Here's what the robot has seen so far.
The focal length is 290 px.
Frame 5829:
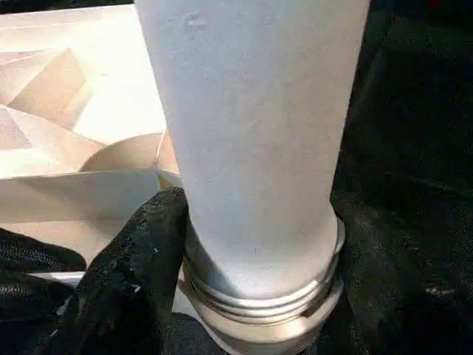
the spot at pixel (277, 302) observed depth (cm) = 7.7
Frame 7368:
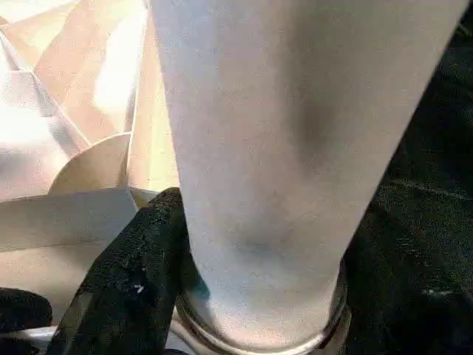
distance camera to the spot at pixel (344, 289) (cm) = 8.6
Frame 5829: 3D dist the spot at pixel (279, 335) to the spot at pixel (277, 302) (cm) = 1.2
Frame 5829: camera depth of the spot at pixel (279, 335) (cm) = 8.1
